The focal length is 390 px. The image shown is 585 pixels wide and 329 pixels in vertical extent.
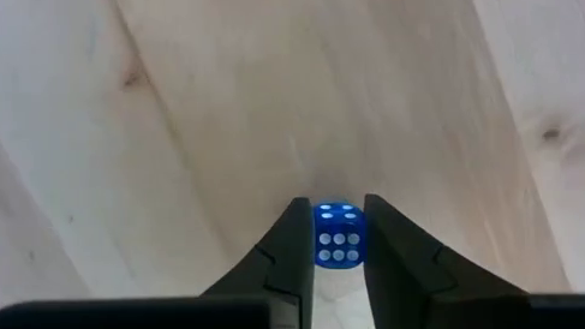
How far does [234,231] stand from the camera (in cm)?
11.6

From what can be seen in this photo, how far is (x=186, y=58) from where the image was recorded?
0.107m

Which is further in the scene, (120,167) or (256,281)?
(120,167)

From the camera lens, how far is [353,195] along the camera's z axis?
0.115 m

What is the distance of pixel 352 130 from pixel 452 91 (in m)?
0.030

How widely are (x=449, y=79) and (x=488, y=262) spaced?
0.187ft

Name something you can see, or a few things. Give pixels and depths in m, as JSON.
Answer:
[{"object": "small blue die", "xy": [339, 233], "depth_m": 0.102}]

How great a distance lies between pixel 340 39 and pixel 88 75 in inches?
2.71

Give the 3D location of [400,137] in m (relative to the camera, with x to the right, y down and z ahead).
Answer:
(0.031, -0.008, 0.111)

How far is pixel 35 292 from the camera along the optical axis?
0.389 ft

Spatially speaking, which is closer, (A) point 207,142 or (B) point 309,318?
(B) point 309,318

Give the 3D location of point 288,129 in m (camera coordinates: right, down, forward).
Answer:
(-0.001, -0.010, 0.111)

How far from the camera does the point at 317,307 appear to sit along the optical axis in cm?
12.1

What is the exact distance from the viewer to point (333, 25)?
105 mm

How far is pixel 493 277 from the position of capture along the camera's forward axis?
63 millimetres

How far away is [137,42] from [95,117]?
0.023 m

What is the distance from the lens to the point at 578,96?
4.32 inches
